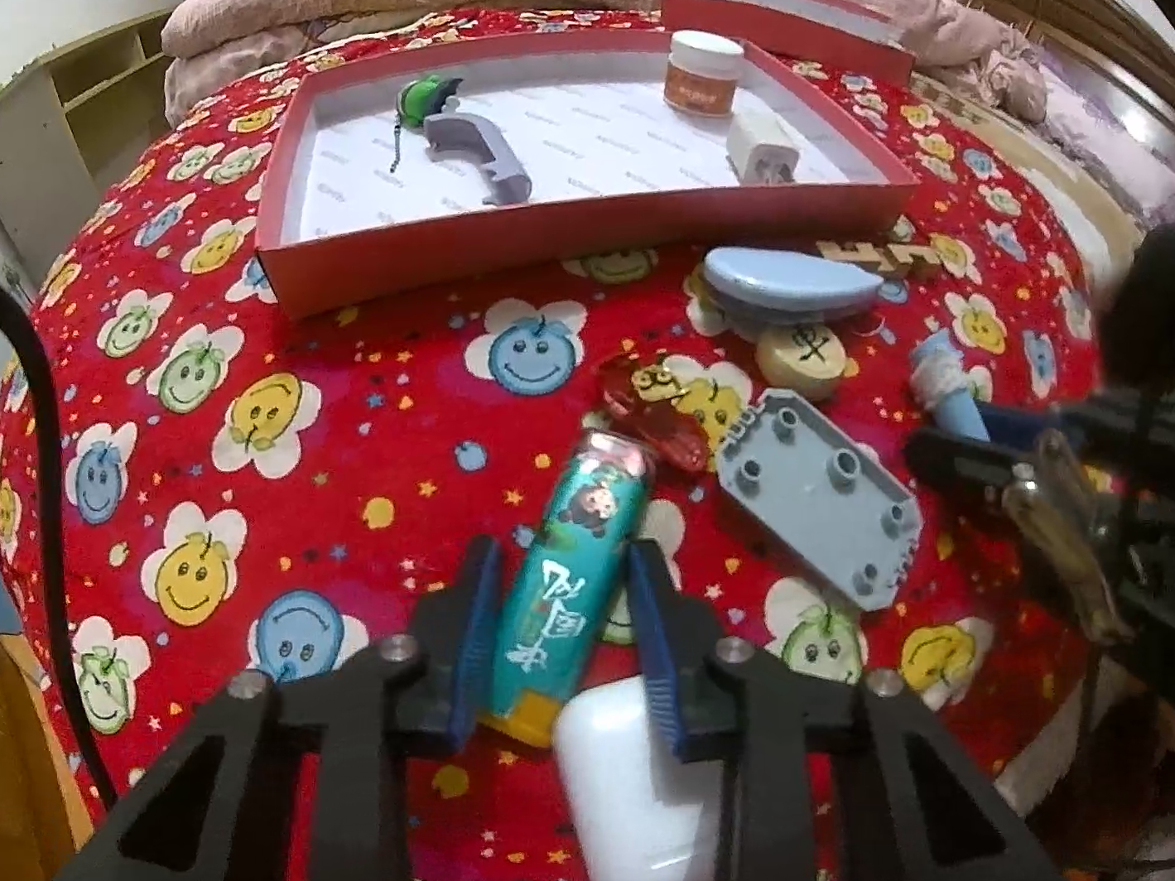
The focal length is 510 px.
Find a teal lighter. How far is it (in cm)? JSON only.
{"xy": [573, 570], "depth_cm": 11.4}
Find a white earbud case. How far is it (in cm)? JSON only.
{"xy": [639, 785], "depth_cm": 8.0}
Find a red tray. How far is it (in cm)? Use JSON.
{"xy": [580, 223], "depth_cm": 15.7}
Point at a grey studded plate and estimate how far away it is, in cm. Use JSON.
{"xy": [821, 503], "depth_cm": 12.9}
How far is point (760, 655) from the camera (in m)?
0.076
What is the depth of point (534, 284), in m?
0.171
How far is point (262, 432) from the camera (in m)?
0.139
